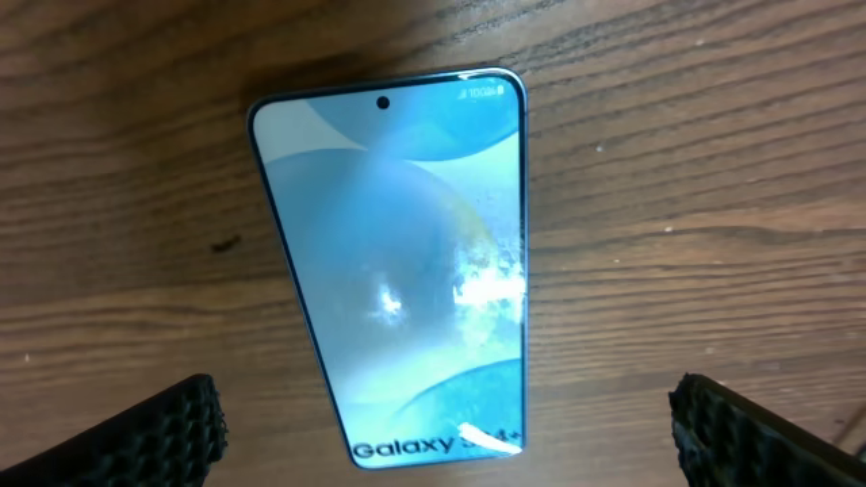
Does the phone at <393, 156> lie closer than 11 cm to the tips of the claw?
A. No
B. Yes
B
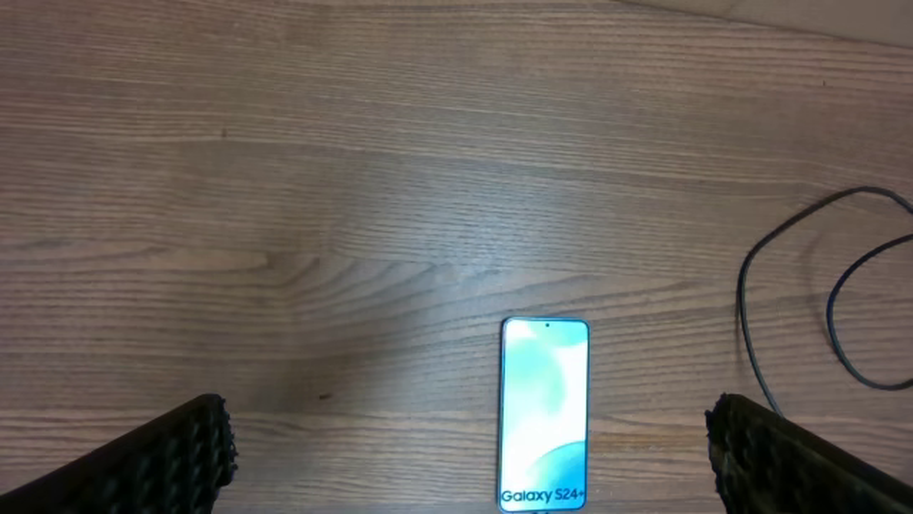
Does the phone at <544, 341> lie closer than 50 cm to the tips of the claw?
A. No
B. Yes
B
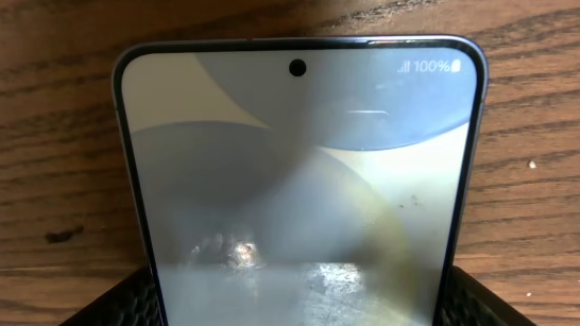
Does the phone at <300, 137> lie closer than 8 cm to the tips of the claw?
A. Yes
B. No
A
